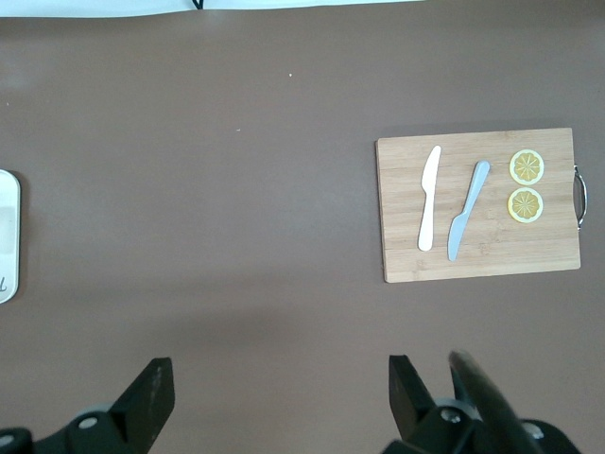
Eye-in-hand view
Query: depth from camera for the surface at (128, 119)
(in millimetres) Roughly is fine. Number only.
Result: 605
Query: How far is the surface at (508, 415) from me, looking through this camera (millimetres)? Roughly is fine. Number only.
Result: 97
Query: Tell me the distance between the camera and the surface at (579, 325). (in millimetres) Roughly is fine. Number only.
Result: 614
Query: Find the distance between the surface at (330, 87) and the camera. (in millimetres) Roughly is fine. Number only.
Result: 611
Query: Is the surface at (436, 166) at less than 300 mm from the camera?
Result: no
